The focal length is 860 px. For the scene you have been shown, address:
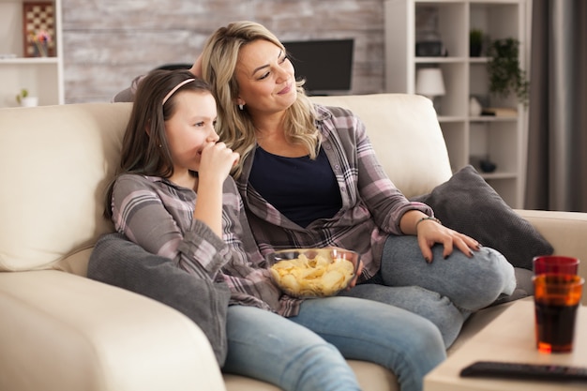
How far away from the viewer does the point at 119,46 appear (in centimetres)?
507

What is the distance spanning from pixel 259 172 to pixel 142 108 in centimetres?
36

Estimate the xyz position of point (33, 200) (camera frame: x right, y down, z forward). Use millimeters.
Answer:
(-559, 10, 1843)

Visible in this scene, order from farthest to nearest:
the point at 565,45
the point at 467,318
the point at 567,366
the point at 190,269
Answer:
1. the point at 565,45
2. the point at 467,318
3. the point at 190,269
4. the point at 567,366

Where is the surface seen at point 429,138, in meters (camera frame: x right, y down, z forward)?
(0.41, -0.17, 2.61)

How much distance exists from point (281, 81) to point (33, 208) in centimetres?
70

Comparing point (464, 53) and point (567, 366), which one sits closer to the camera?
point (567, 366)

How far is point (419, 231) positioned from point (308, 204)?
0.33 metres

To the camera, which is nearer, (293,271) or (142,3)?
(293,271)

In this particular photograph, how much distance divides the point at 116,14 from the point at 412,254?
3513mm

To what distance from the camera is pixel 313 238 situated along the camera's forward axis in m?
2.17

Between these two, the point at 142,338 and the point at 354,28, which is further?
the point at 354,28

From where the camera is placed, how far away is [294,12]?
5348 mm

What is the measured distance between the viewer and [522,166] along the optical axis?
5.32 meters

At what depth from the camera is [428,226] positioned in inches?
78.7

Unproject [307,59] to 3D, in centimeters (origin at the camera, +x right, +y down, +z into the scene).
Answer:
(8, -81, 512)

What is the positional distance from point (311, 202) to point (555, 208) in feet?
9.56

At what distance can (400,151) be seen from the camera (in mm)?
2531

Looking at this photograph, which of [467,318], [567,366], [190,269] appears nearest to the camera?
[567,366]

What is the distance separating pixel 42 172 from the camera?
6.14ft

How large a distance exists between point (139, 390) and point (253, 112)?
109 cm

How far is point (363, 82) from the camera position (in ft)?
18.0

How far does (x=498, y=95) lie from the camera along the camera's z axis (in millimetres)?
5453
